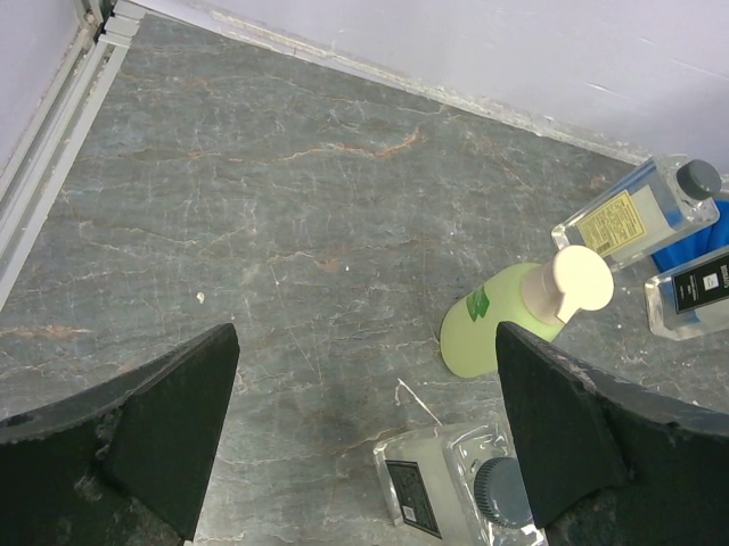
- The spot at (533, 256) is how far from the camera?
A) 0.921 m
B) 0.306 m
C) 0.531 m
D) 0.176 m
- C
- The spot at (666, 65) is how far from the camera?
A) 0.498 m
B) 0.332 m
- A
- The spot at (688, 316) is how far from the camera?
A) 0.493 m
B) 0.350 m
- A
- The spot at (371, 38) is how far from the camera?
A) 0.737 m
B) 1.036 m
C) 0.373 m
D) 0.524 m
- D
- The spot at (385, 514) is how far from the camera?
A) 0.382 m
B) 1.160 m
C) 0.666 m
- A
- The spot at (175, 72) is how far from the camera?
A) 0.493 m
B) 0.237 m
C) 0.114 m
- A
